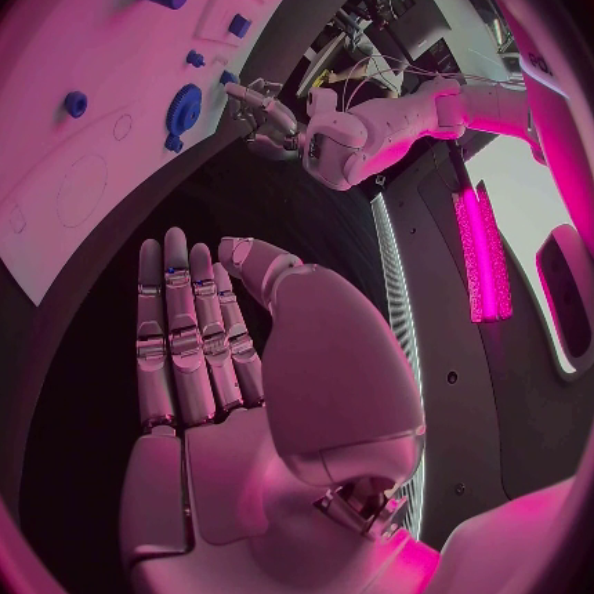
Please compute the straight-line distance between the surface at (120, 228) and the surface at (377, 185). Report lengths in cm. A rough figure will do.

It comes to 336 centimetres.

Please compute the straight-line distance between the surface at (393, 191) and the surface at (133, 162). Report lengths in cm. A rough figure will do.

It comes to 332 centimetres.

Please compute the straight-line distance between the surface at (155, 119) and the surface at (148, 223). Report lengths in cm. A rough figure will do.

It comes to 18 centimetres.

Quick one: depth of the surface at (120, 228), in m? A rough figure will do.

Looks like 0.19 metres.

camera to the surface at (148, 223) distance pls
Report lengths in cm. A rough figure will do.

26 centimetres or so.

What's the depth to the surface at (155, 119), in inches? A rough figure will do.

Approximately 5 inches.

